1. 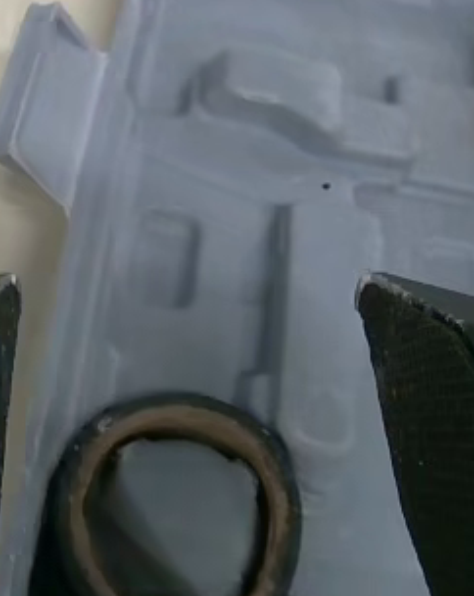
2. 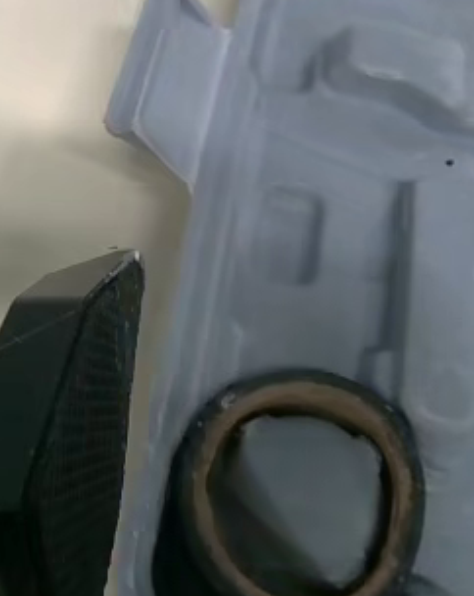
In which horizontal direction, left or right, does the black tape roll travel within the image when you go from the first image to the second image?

right

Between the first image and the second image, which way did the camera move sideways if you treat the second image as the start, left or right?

right

